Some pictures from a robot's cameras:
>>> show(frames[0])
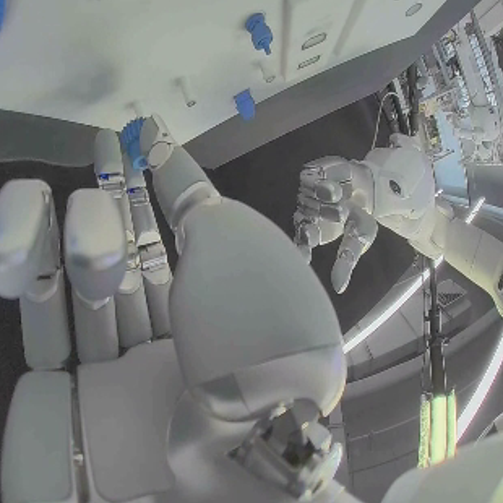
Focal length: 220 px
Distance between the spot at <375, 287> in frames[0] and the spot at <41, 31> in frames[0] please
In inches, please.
~69 in
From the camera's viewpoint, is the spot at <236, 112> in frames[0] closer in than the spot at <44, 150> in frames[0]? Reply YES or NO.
NO
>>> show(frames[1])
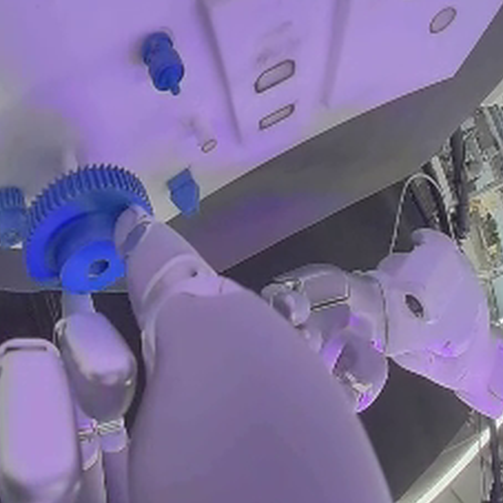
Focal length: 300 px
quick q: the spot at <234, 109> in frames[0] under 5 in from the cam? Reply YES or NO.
NO
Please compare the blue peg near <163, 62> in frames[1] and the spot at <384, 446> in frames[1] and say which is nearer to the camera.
I'd say the blue peg near <163, 62> in frames[1].
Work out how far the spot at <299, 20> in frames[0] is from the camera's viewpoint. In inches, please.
5 in or so.
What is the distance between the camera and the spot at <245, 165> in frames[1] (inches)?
I'd estimate 10 in.
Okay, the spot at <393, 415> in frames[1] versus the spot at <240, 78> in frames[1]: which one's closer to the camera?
The spot at <240, 78> in frames[1] is the nearer one.
